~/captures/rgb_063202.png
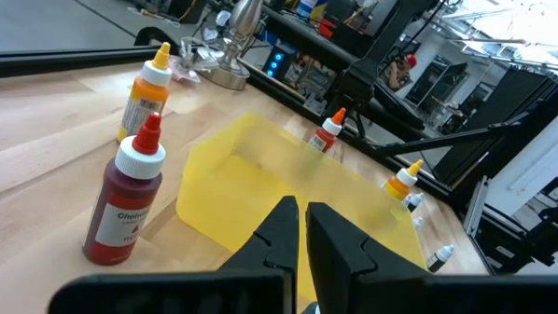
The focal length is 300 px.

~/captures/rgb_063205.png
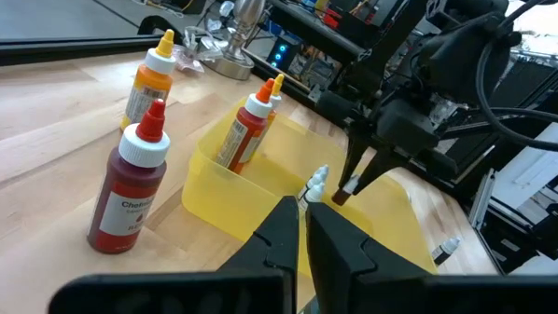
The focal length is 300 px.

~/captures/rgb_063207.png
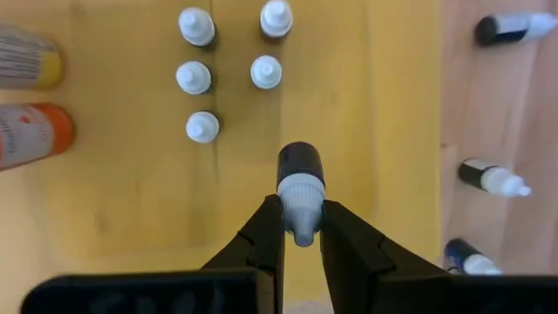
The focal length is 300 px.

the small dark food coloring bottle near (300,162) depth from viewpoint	0.12 metres
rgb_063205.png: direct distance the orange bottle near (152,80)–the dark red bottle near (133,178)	0.16 metres
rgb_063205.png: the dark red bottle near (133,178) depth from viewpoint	0.19 metres
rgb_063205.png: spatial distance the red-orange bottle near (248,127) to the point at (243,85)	0.34 metres
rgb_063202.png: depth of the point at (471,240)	0.67 metres
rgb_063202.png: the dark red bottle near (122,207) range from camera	0.20 metres
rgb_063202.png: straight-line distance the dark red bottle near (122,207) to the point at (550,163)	4.92 metres
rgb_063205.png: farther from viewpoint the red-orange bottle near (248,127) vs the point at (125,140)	the red-orange bottle near (248,127)
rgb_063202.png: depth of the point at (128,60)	0.52 metres
